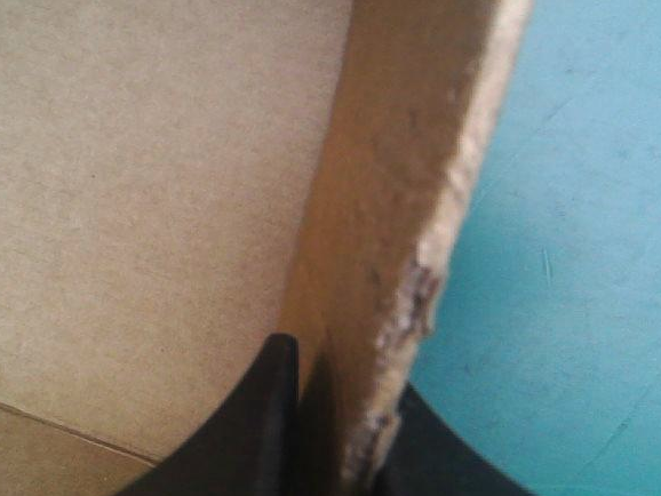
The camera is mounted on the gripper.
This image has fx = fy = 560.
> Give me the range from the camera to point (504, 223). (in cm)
17.0cm
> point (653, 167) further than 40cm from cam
no
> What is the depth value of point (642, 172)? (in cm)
16.2cm
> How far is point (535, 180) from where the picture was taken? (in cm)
16.6cm
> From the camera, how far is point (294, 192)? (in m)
0.170m
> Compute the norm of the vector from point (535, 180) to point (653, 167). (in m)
0.031m
